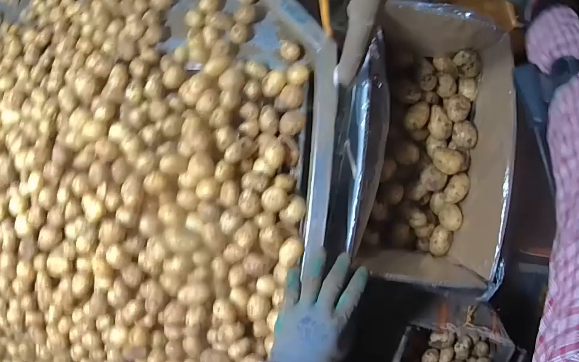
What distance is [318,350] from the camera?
42.7 centimetres

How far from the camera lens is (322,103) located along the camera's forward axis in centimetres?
51.4

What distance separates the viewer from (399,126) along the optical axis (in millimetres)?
687

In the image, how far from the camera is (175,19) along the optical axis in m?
0.593

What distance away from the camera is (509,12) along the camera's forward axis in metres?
0.638

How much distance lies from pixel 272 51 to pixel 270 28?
0.044 meters

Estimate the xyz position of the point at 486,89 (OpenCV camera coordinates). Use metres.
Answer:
(0.379, -0.174, 0.616)

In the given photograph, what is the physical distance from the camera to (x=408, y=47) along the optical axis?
645mm

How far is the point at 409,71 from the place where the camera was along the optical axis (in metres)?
0.676

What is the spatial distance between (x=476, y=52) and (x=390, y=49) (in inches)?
7.71

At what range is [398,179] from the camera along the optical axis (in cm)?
68.9

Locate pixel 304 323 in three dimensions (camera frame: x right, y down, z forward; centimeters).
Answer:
(2.4, 17.5, 44.2)

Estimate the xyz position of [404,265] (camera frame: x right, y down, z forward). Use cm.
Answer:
(22.7, 15.4, 68.0)

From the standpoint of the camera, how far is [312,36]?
51.3cm
